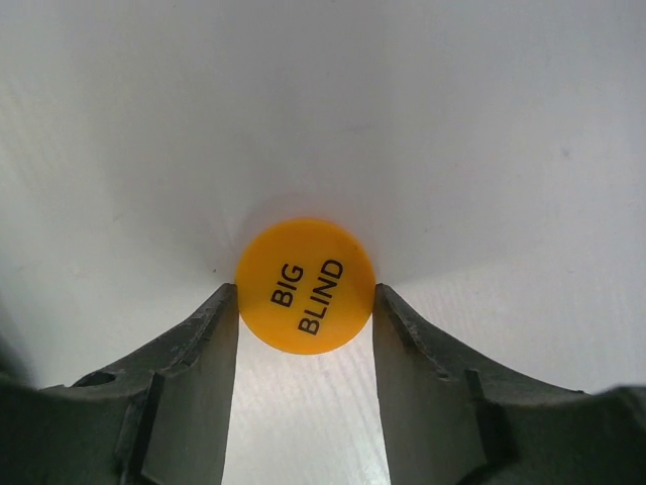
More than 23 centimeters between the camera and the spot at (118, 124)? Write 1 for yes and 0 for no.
0

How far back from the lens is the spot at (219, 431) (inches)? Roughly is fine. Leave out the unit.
4

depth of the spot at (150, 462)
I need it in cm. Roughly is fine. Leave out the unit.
6

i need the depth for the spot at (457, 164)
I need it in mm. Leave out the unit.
143

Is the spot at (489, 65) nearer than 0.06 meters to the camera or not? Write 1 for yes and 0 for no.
0

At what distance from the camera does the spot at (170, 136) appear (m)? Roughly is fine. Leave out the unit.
0.14

